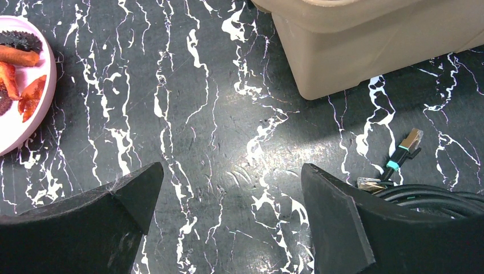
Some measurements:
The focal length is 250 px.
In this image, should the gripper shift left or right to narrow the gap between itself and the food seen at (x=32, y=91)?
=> left
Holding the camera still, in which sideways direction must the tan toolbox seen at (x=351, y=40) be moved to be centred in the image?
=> left
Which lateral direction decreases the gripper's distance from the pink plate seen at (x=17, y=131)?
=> left
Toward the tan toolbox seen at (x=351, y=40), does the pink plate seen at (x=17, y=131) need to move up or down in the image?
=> up
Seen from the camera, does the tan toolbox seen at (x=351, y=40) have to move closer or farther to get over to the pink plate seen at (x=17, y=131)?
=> farther
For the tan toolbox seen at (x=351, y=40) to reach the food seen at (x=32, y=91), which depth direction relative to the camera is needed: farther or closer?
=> farther
